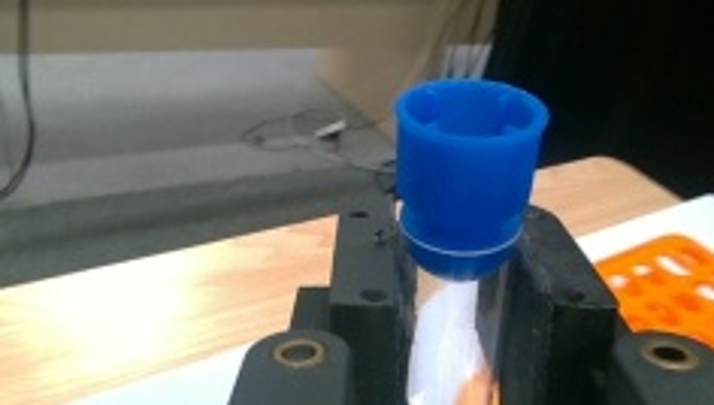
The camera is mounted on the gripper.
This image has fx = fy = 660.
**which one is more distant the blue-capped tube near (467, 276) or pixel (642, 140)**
pixel (642, 140)

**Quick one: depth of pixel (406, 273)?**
~8.9cm

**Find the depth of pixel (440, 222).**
~8.3cm

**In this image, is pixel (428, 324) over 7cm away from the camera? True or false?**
true

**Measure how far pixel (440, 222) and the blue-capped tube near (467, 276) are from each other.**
~0.9cm

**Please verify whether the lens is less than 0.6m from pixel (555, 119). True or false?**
false

